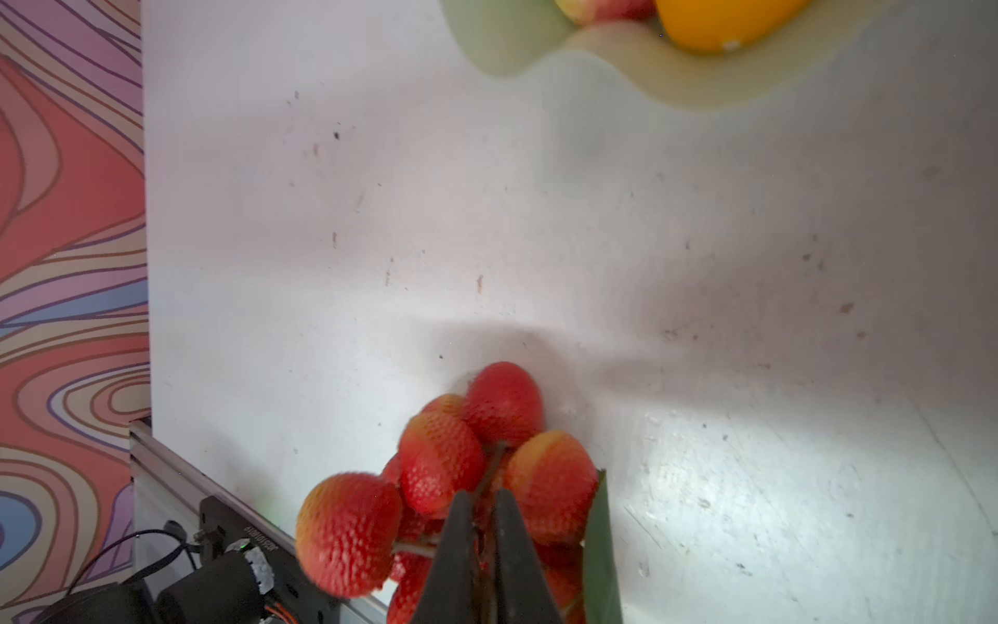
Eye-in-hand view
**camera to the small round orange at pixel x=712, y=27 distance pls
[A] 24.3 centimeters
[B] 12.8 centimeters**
[B] 12.8 centimeters

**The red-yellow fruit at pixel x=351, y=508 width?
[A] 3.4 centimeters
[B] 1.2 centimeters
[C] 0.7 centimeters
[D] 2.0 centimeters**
[A] 3.4 centimeters

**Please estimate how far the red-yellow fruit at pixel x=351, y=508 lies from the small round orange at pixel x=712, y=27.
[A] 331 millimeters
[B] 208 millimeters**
[B] 208 millimeters

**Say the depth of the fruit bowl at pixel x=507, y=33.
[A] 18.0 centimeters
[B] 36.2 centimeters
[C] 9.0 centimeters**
[A] 18.0 centimeters

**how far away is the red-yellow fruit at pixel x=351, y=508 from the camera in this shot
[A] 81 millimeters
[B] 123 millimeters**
[B] 123 millimeters

